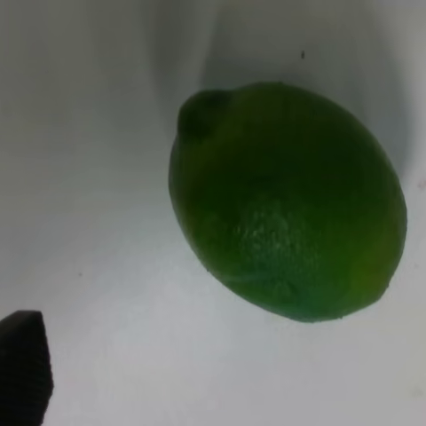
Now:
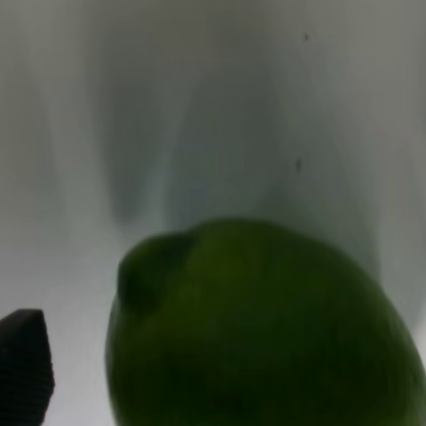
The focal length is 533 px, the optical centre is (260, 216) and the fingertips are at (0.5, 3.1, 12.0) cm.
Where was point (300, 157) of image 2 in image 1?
[305, 49]
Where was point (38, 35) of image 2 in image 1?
out of view
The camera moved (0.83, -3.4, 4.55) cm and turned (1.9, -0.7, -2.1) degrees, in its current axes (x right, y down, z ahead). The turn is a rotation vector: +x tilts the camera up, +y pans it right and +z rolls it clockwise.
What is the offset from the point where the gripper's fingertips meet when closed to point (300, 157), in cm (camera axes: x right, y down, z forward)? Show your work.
Match in image 1: (305, 49)
Lens distortion: small
With the camera's turn undone = (305, 49) rotated by (-1.9, 0.7, 2.1) degrees = (317, 70)
Disparity in y = 70 - 157 = -87 px
Pixels from centre = 70 - 216 = -146 px
Depth = (focal length * move down - pixels from centre * move ahead) / disparity = (533 * (-3.4) - (-146) * 4.55) / (-87) = (-1812.2 - (-664.3)) / (-87) = -1147.9 / (-87) = 13.2 cm
Right of the camera = (x - centre x) * depth / focal length = (300 - 260) * 13.2 / 533 = 1.0 cm
Down from the camera = (y - centre y) * depth / focal length = (157 - 216) * 13.2 / 533 = -1.5 cm
Offset = (right, down, depth) - fingertips = (1.0, -1.5, 13.2) - (0.5, 3.1, 12.0) = (0.5, -4.6, 1.2) cm
Between the fingers? no
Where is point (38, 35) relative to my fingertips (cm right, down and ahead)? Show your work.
Match in image 1: out of view, so can't triangulate
Depth by eye ~ 13.1 cm
Right of the camera = (x - centre x) * depth / focal length = (38 - 260) * 13.1 / 533 = -5.5 cm
Down from the camera = (y - centre y) * depth / focal length = (35 - 216) * 13.1 / 533 = -4.4 cm
Offset = (right, down, depth) - fingertips = (-5.5, -4.4, 13.1) - (0.5, 3.1, 12.0) = (-6.0, -7.5, 1.1) cm
Between the fingers? no
